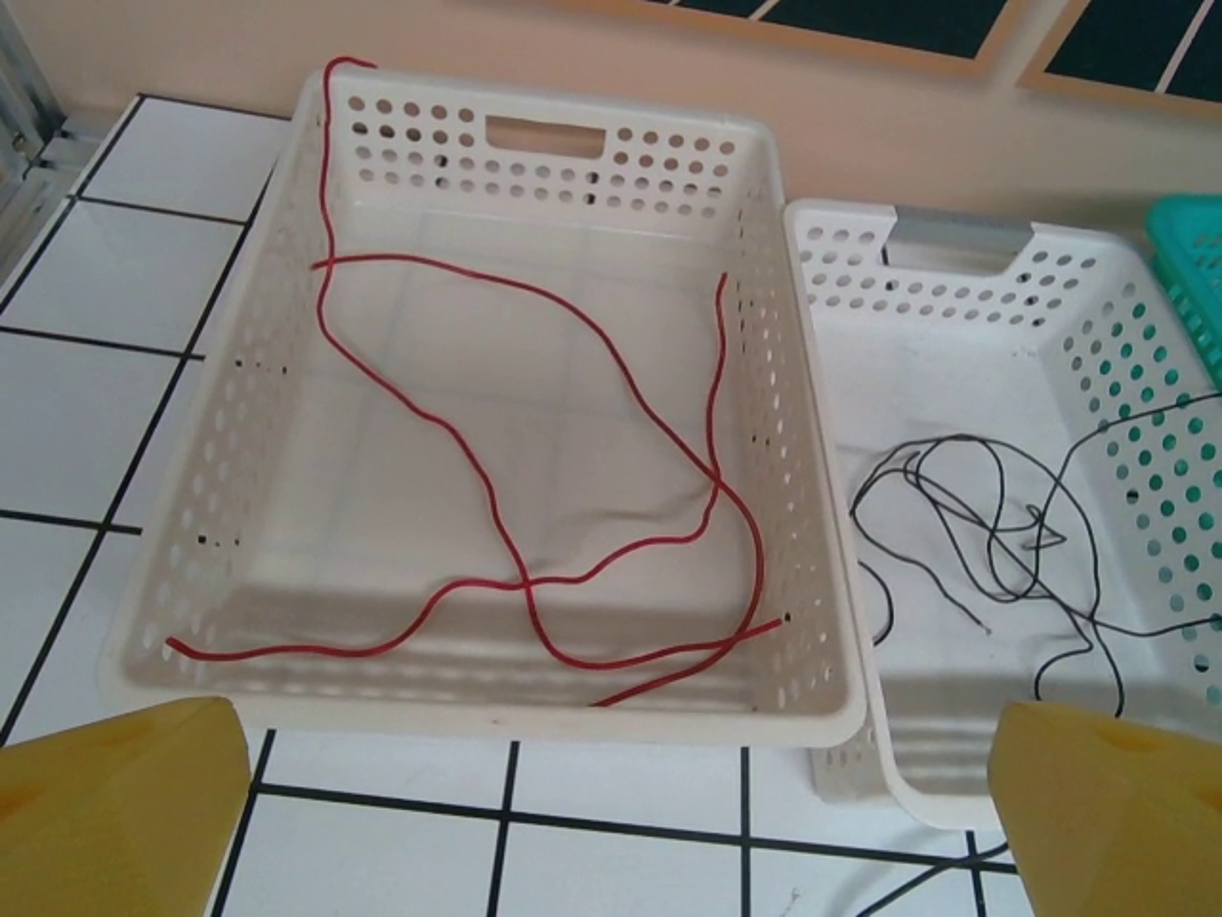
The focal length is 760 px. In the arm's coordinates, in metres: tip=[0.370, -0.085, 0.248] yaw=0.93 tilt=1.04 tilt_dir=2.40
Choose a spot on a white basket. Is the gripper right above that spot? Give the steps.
White basket: pixel (316, 511)
Where the gripper would land: (516, 875)
Offset right in the picture: about -0.105 m
Offset up in the picture: about 0.151 m
Picture right, in the arm's axes = (cos(yaw), sin(yaw)) = (cos(0.93), sin(0.93)) = (0.598, 0.802)
Picture up, in the arm's axes = (-sin(yaw), cos(yaw)) = (-0.802, 0.598)
Move = offset right * picture right + offset up * picture up = -0.105 * (0.598, 0.802) + 0.151 * (-0.802, 0.598) = (-0.184, 0.006) m
New position = tip + move = (0.370, -0.085) + (-0.184, 0.006) = (0.186, -0.079) m
Length of the move = sqrt((-0.184)^2 + 0.006^2) = 0.184 m
Lined up (within 0.02 m)? 0.184 >= 0.02, so no
